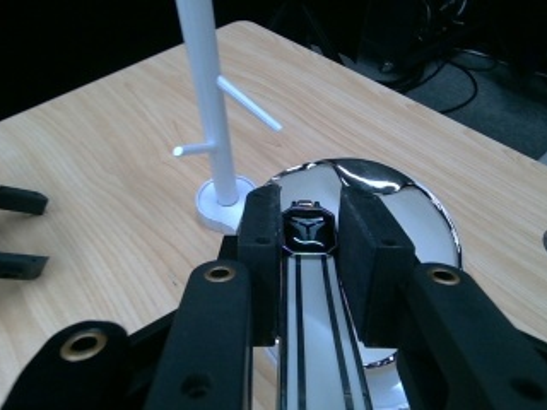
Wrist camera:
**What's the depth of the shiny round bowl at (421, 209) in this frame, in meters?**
0.224

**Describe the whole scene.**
A black gripper holds an object with a dark, shiny end and a pale striped strip above a light wood-grain table. Beneath it is a shiny, round, silver-coloured item, and a white stand with short pegs is nearby. Two dark prongs show at the left edge, and cables lie on the dark floor beyond the table.

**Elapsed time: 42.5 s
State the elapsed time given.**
42.5 s

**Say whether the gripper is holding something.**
Yes, it is.

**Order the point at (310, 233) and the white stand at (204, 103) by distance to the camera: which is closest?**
point at (310, 233)

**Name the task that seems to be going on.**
Moving a held, striped object

